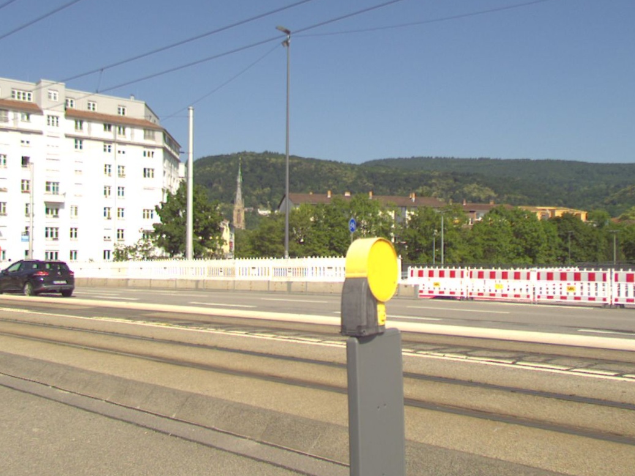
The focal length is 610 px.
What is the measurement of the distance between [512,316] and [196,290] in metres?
17.4

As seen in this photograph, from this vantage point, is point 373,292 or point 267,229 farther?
point 267,229

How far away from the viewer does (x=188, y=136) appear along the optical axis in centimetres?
3411

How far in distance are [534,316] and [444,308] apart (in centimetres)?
315

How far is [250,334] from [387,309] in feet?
27.3

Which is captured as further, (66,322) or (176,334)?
(66,322)

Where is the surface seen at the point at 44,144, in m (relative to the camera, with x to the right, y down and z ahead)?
(-34.27, -11.42, 74.93)

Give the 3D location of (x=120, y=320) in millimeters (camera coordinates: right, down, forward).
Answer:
(-3881, 1589, 11812)

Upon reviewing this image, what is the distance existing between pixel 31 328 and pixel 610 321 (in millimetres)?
12124

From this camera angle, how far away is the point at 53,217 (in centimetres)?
7551

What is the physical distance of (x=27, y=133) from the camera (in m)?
73.3

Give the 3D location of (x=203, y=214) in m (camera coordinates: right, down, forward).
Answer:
(-12.91, -2.58, 68.43)

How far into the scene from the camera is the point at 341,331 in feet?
33.9

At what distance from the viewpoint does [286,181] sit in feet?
97.0

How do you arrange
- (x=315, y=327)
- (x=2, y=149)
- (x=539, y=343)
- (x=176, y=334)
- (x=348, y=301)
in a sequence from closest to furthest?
(x=539, y=343), (x=176, y=334), (x=315, y=327), (x=348, y=301), (x=2, y=149)

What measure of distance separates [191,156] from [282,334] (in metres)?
26.0

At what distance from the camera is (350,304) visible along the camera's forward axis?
19.7 metres

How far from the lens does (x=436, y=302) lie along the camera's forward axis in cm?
2077

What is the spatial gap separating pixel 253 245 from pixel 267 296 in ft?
163

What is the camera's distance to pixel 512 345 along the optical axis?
28.3 feet

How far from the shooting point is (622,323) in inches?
529

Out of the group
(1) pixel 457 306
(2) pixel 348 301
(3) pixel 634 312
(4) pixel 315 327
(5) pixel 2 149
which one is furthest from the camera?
(5) pixel 2 149

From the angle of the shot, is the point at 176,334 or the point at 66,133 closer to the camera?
the point at 176,334
